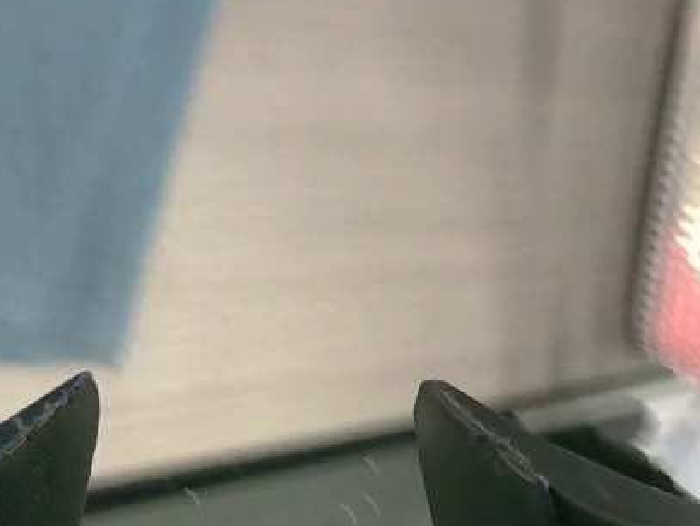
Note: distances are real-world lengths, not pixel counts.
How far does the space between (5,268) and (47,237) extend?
0.070 feet

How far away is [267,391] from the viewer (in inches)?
14.33

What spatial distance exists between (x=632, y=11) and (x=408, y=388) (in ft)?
0.959

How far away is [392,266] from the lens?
39.9 cm

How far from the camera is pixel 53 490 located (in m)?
0.110

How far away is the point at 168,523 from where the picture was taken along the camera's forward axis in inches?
13.42

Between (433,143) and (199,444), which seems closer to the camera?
(199,444)

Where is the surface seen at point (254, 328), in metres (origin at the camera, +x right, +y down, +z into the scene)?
(-0.051, 0.034, 0.350)

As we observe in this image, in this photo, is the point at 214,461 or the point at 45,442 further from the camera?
the point at 214,461

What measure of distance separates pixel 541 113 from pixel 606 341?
0.205 metres

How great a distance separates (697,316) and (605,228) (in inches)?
3.43

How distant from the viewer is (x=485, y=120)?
1.375 ft

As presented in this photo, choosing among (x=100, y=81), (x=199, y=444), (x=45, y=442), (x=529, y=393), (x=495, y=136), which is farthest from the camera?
(x=529, y=393)

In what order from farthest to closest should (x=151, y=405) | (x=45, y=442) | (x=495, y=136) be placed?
(x=495, y=136) > (x=151, y=405) > (x=45, y=442)

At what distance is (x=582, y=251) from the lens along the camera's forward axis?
0.505 metres

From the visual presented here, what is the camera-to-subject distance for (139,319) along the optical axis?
310mm

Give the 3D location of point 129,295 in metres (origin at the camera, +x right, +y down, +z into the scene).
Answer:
(-0.103, 0.015, 0.305)

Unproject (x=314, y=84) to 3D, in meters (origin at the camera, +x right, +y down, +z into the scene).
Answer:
(-0.019, -0.088, 0.342)

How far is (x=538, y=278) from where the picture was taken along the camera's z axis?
48.2cm

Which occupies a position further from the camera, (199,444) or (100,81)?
(199,444)

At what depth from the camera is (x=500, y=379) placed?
48.1 cm

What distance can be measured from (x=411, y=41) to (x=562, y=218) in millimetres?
179

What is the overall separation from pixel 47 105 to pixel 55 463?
199 millimetres
